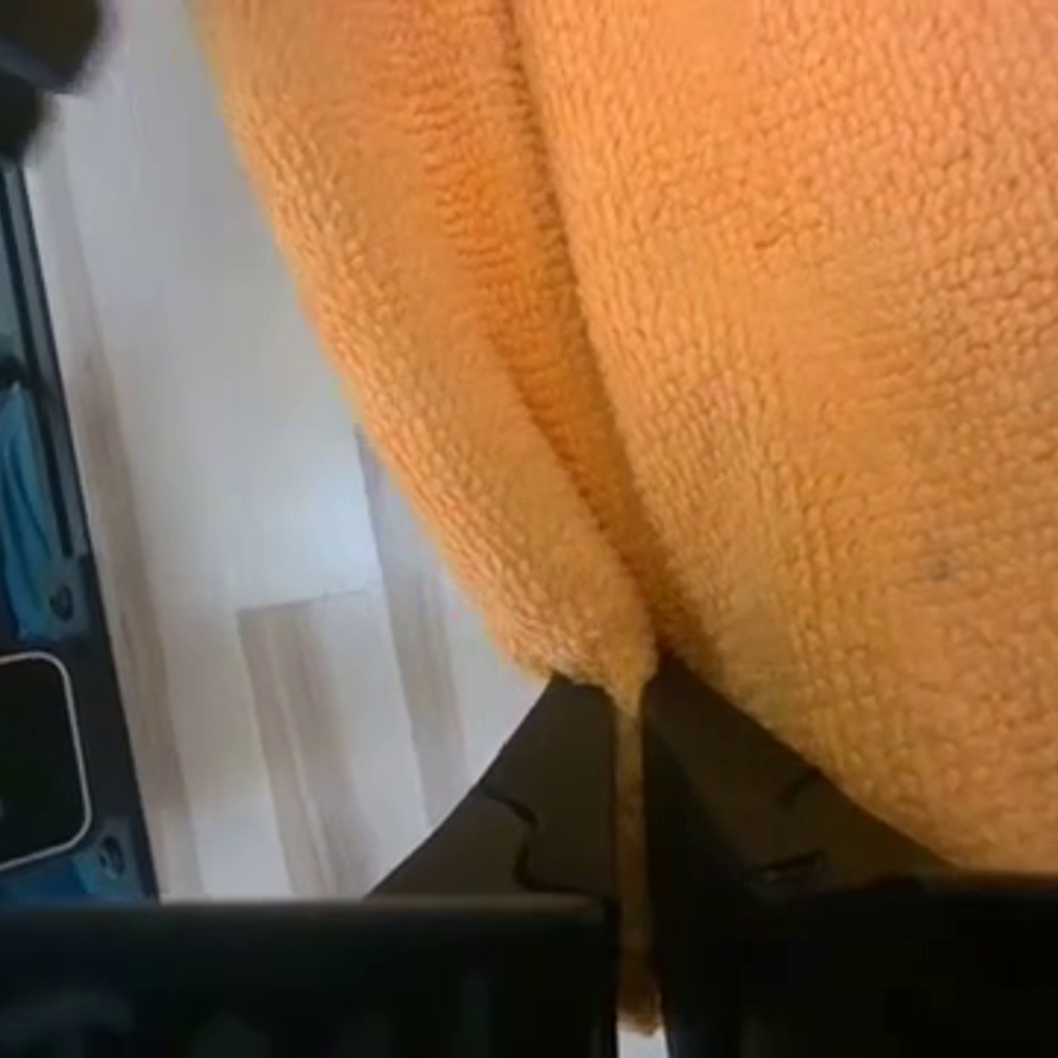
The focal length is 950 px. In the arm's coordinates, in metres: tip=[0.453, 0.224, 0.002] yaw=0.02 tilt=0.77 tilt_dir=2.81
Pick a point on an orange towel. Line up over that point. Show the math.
Orange towel: pixel (601, 633)
Spot straight below the gripper: (611, 688)
Error right in the image ~ 0.008 m
Error up in the image ~ 0.010 m
Image right, in the arm's axes = (cos(yaw), sin(yaw)) = (cos(0.02), sin(0.02)) = (1.000, 0.020)
Image up, in the arm's axes = (-sin(yaw), cos(yaw)) = (-0.020, 1.000)
Move = error right * image right + error up * image up = 0.008 * (1.000, 0.020) + 0.010 * (-0.020, 1.000) = (0.008, 0.010) m
New position = tip + move = (0.453, 0.224) + (0.008, 0.010) = (0.461, 0.234) m
Length of the move = sqrt(0.008**2 + 0.010**2) = 0.013 m
Lined up before moving (within 0.02 m)? 0.013 < 0.02, so yes
